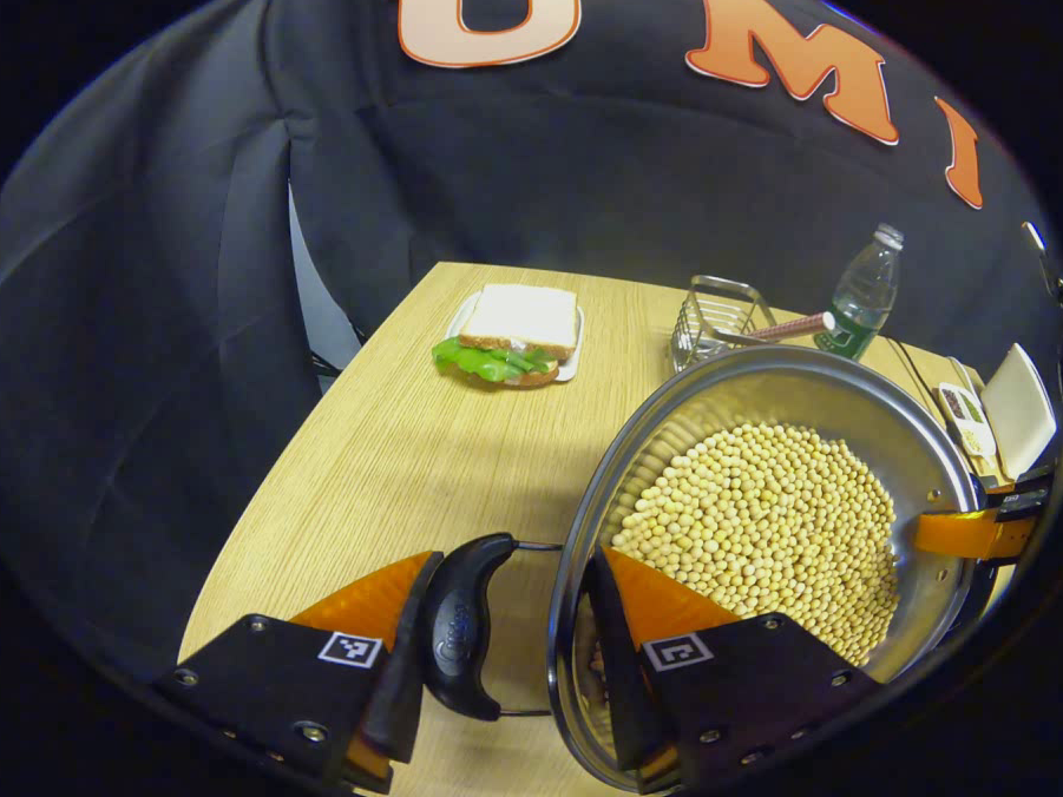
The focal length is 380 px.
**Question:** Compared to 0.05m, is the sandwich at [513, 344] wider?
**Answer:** Yes.

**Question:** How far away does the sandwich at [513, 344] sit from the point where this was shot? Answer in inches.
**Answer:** 11.4in.

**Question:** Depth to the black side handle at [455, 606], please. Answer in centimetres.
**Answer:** 9.7cm.

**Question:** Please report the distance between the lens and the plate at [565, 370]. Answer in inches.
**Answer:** 12.1in.

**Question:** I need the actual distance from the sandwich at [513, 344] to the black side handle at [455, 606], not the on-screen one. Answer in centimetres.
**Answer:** 22.4cm.

